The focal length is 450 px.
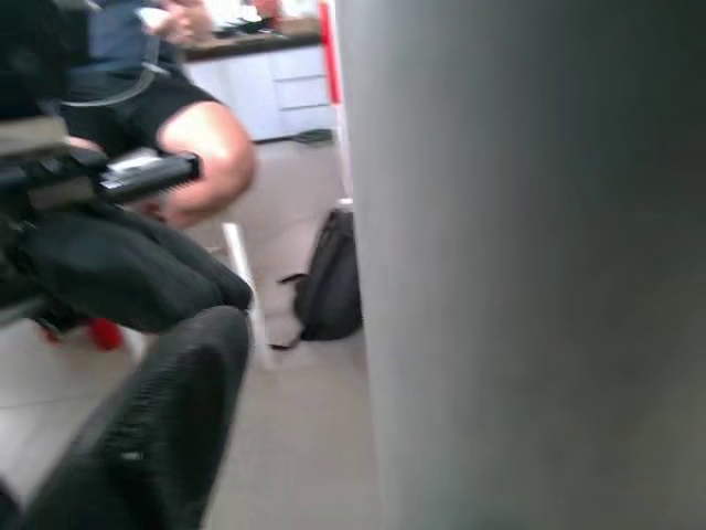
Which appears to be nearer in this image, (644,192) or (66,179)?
(644,192)

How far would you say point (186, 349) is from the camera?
0.083 meters

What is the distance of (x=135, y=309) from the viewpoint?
0.150m

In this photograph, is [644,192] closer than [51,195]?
Yes

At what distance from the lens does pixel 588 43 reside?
0.098 m

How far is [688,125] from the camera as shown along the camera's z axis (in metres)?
0.100

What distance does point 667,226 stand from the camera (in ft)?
0.360

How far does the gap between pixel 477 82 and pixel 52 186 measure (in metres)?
0.141

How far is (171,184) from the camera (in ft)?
0.694

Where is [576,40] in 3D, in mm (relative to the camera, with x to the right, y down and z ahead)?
(49, -49, 99)

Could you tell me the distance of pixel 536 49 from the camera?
0.101m

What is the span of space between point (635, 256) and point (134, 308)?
15.1 centimetres

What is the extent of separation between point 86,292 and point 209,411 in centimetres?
10.0

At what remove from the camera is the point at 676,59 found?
96mm

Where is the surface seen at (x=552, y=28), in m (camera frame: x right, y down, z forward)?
(0.044, -0.052, 0.099)

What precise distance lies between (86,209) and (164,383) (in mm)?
118
